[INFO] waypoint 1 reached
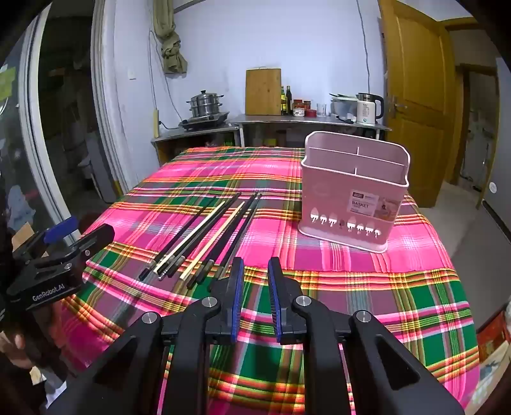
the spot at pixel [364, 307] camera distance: 18 cm
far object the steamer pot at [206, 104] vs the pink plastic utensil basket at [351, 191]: The steamer pot
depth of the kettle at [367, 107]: 102 cm
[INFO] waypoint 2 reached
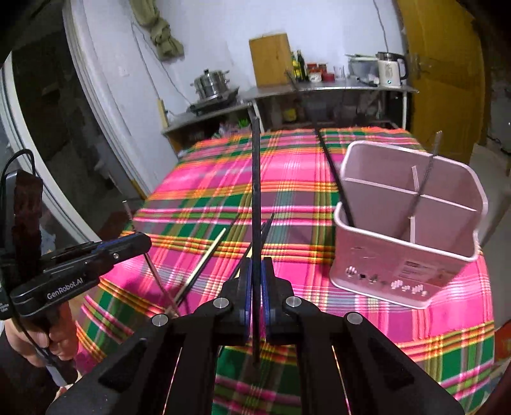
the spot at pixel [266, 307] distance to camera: 8 cm
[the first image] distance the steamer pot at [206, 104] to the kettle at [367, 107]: 118 cm
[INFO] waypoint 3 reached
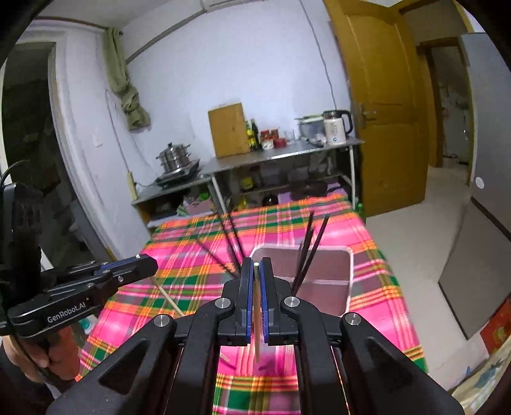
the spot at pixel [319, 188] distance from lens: 142 cm
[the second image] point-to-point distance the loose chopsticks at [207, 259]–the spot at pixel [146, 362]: 26 cm
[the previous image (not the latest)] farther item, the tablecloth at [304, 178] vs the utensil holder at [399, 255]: The tablecloth
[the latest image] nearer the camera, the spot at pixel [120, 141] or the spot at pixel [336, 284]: The spot at pixel [336, 284]
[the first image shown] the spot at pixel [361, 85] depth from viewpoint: 125 cm
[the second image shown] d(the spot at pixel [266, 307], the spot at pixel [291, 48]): 164 cm
